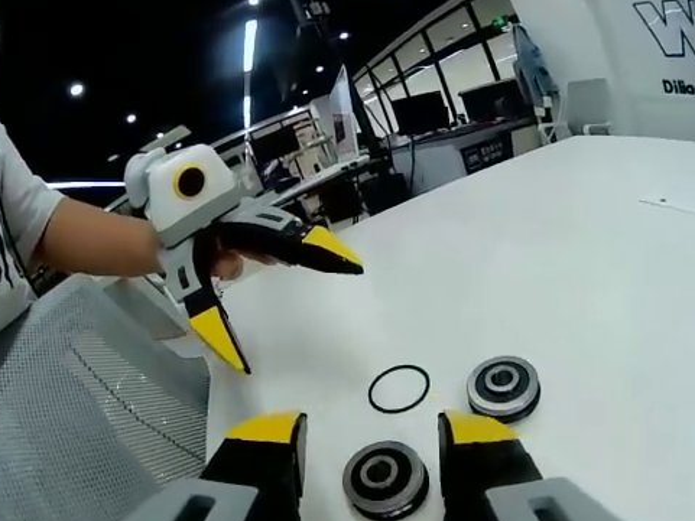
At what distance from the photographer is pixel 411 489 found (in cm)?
11.0

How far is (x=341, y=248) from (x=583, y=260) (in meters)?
0.229

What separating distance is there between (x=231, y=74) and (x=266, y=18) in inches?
43.94

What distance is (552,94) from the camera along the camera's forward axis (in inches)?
66.79

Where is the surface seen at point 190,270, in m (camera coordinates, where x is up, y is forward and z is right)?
(-0.006, 0.200, -0.113)

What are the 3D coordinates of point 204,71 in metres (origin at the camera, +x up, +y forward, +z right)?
(2.338, 2.958, -1.781)

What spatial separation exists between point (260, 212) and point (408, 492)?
22.1cm

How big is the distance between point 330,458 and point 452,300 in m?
0.173

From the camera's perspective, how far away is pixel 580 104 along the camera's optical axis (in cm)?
155.6

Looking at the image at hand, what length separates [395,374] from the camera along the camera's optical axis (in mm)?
211

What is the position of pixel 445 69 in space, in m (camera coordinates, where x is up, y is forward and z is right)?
(2.589, 3.407, 1.282)

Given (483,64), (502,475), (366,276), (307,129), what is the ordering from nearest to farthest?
(502,475) → (366,276) → (483,64) → (307,129)

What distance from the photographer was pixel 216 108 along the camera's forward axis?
3.967 m

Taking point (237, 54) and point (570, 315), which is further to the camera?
point (237, 54)

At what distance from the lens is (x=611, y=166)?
0.418 metres

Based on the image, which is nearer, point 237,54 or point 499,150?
point 499,150

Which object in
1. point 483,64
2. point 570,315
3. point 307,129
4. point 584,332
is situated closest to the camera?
point 584,332

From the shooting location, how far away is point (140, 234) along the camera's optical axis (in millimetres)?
266

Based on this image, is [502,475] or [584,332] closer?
[502,475]

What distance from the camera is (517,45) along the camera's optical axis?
64.26 inches

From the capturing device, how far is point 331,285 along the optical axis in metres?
0.403

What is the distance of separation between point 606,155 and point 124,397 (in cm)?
91.6

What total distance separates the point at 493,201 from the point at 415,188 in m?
2.055
